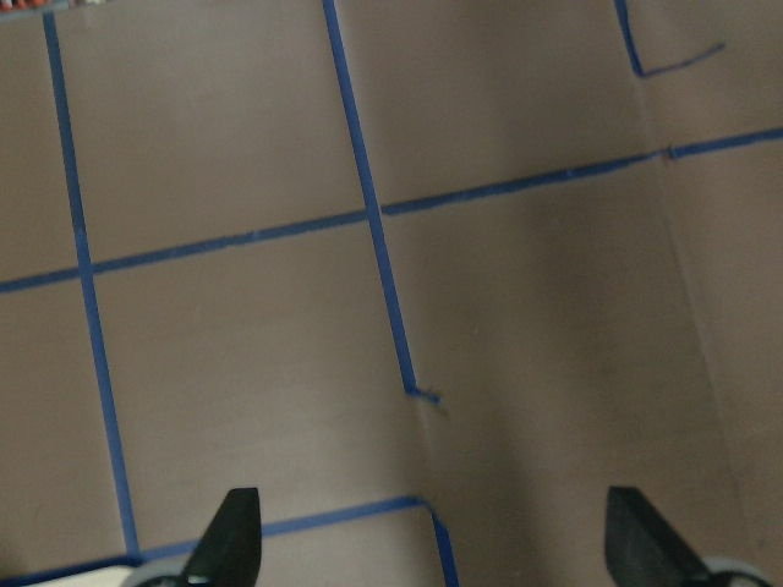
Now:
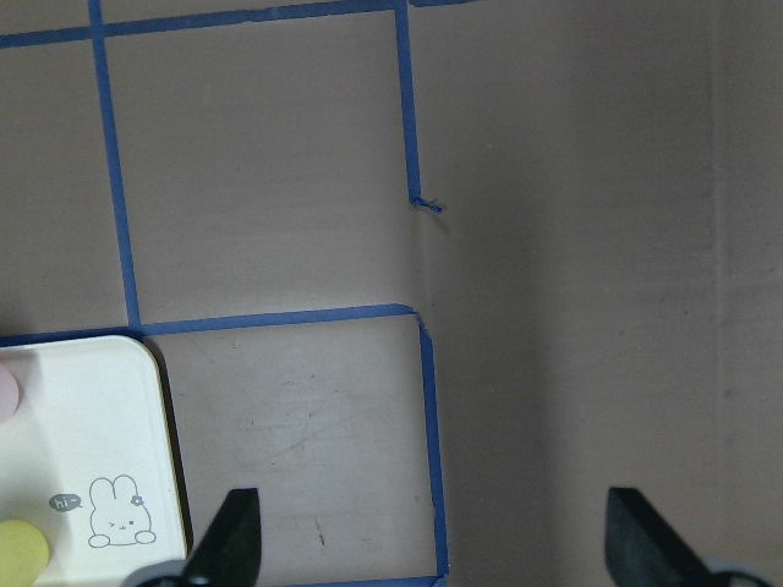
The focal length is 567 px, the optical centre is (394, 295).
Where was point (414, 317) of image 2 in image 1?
[425, 507]
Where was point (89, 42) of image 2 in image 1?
[78, 280]
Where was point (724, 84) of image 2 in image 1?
[682, 246]
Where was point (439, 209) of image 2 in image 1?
[437, 398]
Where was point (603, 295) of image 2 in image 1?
[610, 460]
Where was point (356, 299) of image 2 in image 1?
[363, 498]
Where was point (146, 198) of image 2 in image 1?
[140, 422]
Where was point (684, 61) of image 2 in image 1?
[641, 230]
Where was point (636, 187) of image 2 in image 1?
[621, 350]
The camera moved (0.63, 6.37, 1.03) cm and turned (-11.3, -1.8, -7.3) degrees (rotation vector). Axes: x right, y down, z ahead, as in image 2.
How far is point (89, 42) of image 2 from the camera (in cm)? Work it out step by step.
Same point in image 1: (78, 280)
Lens distortion: small
Without the rotation = (78, 280) rotated by (11.3, 1.8, 7.3) degrees = (103, 127)
Parallax in y = 127 - 42 = 85 px
Pixels from centre = 127 - 295 = -168 px
Depth = (focal length * move down - pixels from centre * move ahead) / parallax = (567 * 6.37 - (-168) * 1.03) / 85 = (3611.79 - (-173.04)) / 85 = 3784.83 / 85 = 44.5 cm
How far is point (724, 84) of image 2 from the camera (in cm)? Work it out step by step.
Same point in image 1: (682, 246)
Lens distortion: small
Without the rotation = (682, 246) rotated by (11.3, 1.8, 7.3) degrees = (726, 169)
Parallax in y = 169 - 84 = 85 px
Pixels from centre = 169 - 295 = -126 px
Depth = (focal length * move down - pixels from centre * move ahead) / parallax = (567 * 6.37 - (-126) * 1.03) / 85 = (3611.79 - (-129.78)) / 85 = 3741.57 / 85 = 44.0 cm
